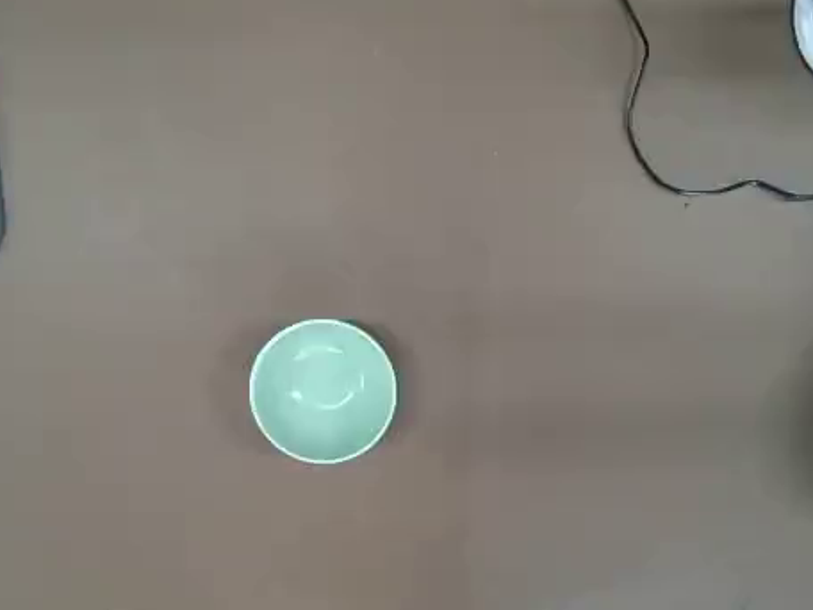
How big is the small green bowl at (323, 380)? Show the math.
Real span ≈ 12.2 cm
Opposite edges: (250, 391), (396, 391)
Span in pixels = 396 - 250 = 146 px
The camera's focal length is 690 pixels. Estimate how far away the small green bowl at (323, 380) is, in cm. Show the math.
Depth = focal length · real span / span in pixels = 690 · 12.2 / 146 = 57.7 cm
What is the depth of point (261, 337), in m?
0.610
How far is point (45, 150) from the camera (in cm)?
57.1
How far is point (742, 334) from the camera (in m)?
0.625
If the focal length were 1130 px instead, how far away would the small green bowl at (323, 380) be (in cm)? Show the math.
Depth = focal length · real span / span in pixels = 1130 · 12.2 / 146 = 94.4 cm
